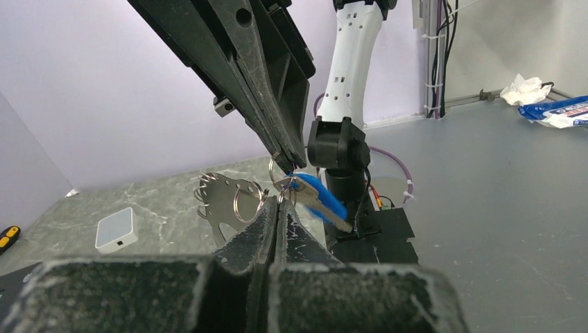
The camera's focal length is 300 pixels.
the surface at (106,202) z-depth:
72.5 cm.
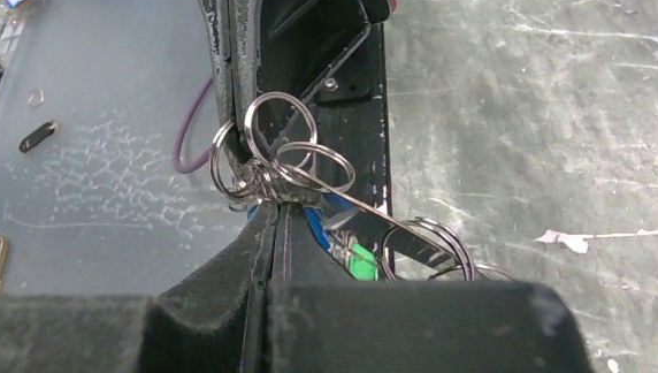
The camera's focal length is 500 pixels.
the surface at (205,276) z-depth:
8.9 cm.
